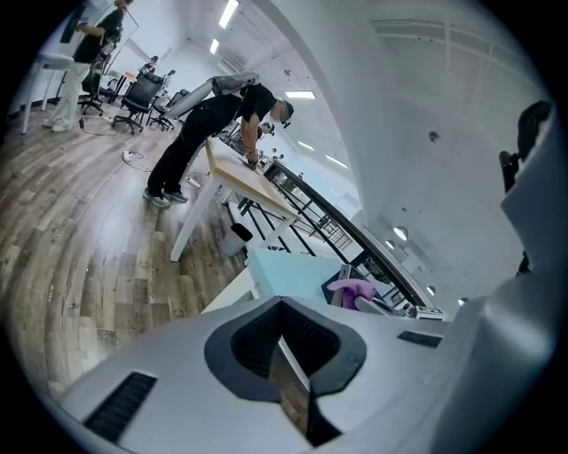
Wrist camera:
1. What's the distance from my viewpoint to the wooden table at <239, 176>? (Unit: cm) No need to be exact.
68 centimetres.
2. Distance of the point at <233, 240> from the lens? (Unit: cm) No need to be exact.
Maybe 119 centimetres.
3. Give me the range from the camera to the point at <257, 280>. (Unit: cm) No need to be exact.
26 centimetres or so.
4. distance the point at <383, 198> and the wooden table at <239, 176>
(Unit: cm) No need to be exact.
About 474 centimetres.
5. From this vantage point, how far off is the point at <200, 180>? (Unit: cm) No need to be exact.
190 centimetres, roughly.
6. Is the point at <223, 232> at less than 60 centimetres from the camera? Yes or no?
No.
